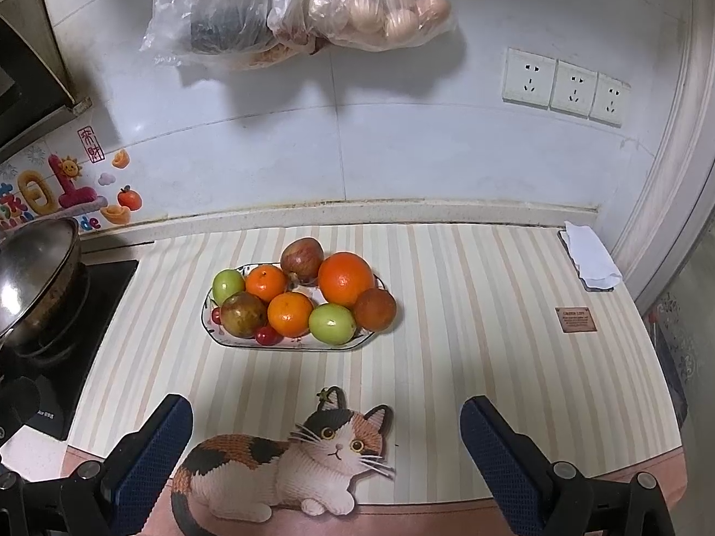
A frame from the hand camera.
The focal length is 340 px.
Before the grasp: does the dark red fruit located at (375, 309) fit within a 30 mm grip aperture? Nope
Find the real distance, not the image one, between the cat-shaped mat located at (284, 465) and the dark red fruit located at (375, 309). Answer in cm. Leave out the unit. 22.1
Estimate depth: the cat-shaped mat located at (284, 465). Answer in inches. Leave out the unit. 14.6
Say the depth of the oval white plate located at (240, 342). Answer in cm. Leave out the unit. 46.7
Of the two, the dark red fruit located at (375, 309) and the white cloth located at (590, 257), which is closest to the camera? dark red fruit
